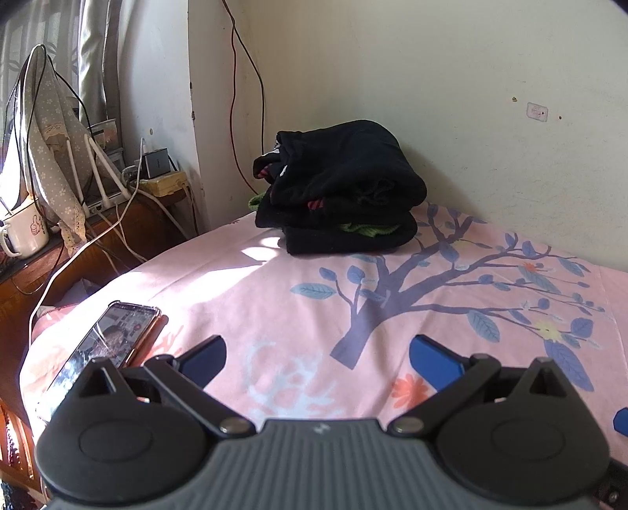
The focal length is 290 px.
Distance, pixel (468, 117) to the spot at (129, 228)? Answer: 64.6 centimetres
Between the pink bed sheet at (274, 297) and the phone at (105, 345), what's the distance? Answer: 18.1 centimetres
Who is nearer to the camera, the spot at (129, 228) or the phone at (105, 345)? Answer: the phone
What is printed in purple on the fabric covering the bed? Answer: A tree with leafy branches
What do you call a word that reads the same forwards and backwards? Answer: A word that reads the same in both directions is called a palindrome.
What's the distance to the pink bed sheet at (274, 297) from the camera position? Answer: 28.6 centimetres
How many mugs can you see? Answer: There is one mug.
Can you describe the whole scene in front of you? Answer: A bed with a pink printed sheet stands against a pale wall, with a stack of folded dark clothes on it and a phone lying near its left edge. To the left, a wooden surface by a curtained window holds a mug, a router with white antennas and a tangle of cables. My gripper is visible along the bottom of the view.
